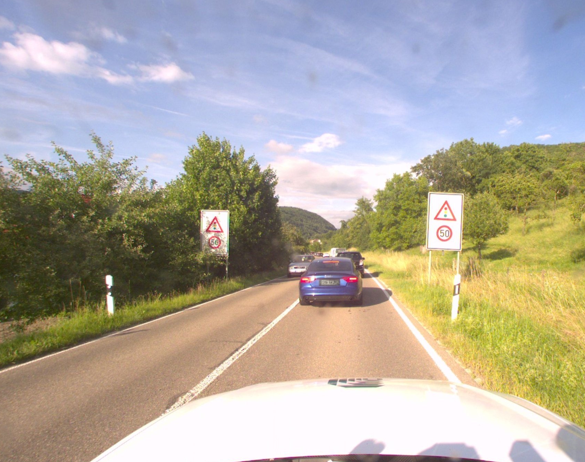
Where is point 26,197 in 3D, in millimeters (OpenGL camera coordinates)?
(-8078, 974, -12176)

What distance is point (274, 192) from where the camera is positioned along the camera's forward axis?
22.8 metres

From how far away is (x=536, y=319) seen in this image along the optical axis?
559 cm

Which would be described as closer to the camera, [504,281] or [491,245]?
[504,281]

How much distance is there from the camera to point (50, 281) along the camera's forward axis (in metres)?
9.85

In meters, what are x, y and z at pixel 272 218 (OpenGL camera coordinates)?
(-1.11, 0.80, -22.86)

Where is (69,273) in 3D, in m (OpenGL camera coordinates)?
(-6.25, -1.27, -10.91)

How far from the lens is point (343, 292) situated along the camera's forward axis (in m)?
8.61

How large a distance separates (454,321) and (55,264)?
10.8 metres

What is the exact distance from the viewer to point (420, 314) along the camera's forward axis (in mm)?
7317

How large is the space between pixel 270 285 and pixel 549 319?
1197 cm

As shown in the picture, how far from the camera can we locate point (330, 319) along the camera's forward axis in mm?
7478

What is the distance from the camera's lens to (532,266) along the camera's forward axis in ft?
56.9

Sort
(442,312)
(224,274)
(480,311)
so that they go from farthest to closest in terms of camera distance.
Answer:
(224,274) → (442,312) → (480,311)

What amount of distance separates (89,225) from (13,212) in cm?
171

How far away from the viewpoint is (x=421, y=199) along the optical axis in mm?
46075

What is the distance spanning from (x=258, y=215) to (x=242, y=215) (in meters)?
2.87

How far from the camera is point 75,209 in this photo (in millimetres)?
12623

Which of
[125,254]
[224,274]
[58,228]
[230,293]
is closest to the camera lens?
[58,228]

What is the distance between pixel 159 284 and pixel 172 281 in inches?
38.8

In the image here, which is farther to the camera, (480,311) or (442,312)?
(442,312)

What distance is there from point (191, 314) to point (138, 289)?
5.60m

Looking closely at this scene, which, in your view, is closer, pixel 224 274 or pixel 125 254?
pixel 125 254
